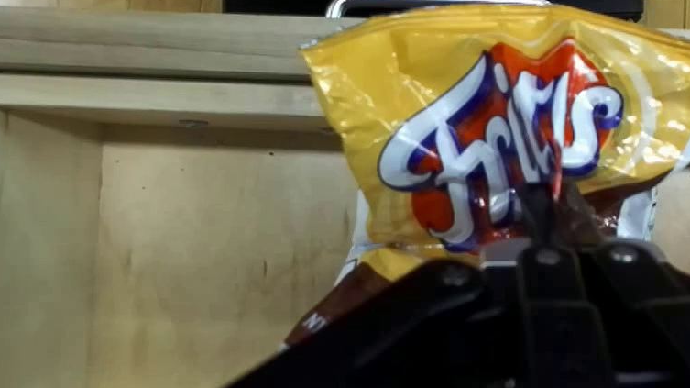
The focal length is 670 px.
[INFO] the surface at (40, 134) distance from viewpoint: 31.2cm.
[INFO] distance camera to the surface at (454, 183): 15.9cm.
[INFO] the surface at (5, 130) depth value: 28.9cm.
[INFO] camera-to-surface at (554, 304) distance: 10.4cm.
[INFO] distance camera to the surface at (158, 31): 23.6cm.
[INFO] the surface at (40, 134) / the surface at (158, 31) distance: 10.6cm.
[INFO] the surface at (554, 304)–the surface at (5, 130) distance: 25.4cm.
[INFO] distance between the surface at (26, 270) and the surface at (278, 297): 11.1cm.
